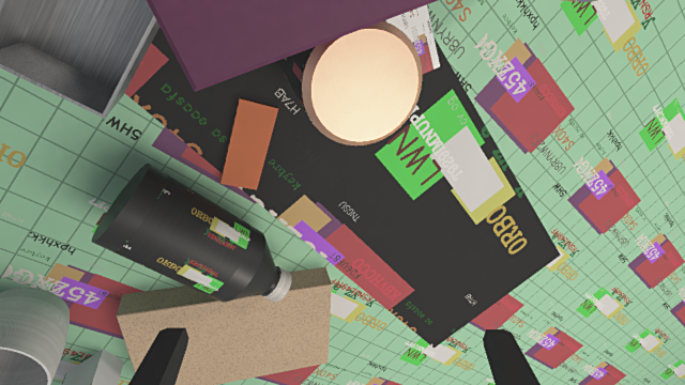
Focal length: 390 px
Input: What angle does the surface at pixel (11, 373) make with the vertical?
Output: 4 deg
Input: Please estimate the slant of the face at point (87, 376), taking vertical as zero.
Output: 0 deg
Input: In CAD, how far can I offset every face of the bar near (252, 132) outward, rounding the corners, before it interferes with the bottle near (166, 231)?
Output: 1.7 cm
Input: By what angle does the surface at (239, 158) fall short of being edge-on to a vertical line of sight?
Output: 90 deg
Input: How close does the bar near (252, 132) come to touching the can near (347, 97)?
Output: 2.3 cm
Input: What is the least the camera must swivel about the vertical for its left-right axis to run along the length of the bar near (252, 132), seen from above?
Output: 71 deg
